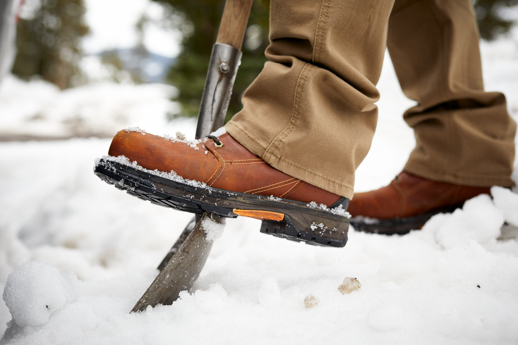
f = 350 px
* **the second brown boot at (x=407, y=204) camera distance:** 57.9 centimetres.
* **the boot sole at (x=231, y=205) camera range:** 40.4 centimetres.
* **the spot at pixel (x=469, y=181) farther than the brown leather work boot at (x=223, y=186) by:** 14.1 centimetres.
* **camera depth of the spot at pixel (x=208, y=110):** 46.6 centimetres.
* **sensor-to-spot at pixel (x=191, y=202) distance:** 38.6 centimetres.
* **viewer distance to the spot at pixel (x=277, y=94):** 42.5 centimetres.
